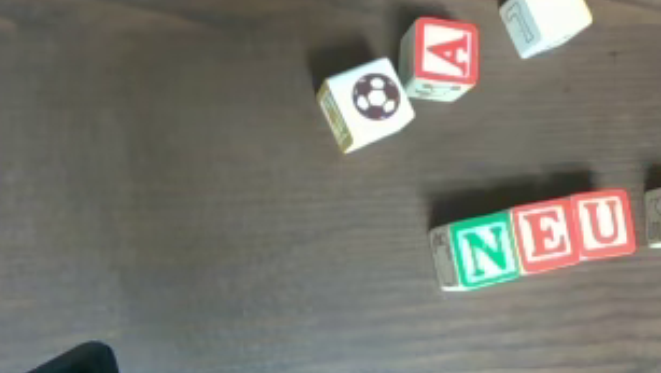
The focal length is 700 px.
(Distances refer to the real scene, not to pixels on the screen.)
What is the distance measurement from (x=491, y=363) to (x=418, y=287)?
5.0cm

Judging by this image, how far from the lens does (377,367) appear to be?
0.316 meters

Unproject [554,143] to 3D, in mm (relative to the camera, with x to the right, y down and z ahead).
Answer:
(115, -22, 346)

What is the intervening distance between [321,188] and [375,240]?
3.4 cm

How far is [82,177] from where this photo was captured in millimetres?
310

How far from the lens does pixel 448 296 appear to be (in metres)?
0.326

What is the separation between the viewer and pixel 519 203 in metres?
0.338

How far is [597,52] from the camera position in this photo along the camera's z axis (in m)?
0.358

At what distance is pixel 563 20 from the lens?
322mm

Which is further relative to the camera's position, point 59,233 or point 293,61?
point 293,61

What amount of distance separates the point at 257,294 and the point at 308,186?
0.052 metres

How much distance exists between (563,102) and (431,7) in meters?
0.084

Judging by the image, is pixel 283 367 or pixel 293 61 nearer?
pixel 283 367

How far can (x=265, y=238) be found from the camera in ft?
1.041

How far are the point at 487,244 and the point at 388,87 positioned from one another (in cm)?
8.1

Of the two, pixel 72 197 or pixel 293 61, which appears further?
pixel 293 61

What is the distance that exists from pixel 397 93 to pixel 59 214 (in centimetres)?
14.6

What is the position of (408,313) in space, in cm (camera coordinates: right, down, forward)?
(3.6, 5.8, 32.2)

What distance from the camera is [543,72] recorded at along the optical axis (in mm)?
351

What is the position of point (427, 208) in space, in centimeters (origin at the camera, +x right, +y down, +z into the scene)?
(4.7, 1.0, 33.1)

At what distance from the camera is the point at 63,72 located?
1.033 ft
